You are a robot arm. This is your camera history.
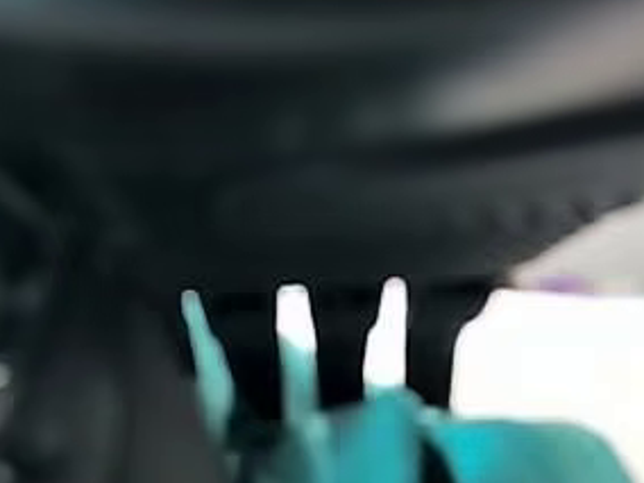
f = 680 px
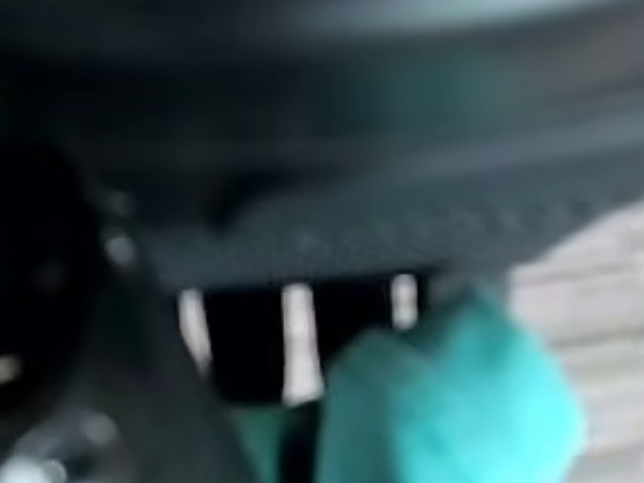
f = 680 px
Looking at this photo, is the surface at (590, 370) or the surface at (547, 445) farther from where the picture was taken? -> the surface at (590, 370)
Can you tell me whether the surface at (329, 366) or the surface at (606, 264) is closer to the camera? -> the surface at (329, 366)
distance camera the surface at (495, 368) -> approximately 3.6 inches
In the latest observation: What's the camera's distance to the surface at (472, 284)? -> approximately 3.9 inches
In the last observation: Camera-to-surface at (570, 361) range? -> approximately 26.8 inches
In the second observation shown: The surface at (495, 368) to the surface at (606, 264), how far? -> approximately 27.5 inches
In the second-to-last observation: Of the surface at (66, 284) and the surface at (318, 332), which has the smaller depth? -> the surface at (66, 284)
